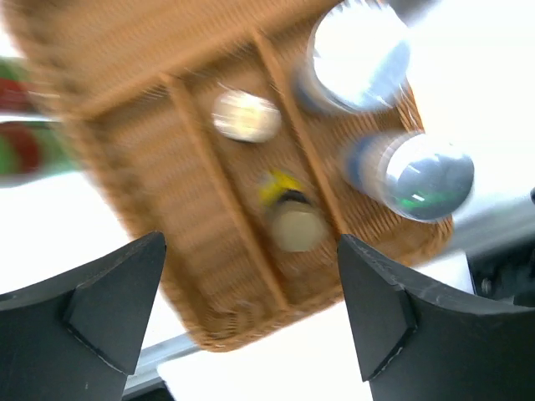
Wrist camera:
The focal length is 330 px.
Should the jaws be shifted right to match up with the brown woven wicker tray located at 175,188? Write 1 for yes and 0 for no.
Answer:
0
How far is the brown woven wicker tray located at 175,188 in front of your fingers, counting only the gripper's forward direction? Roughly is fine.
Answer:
About 15 cm.
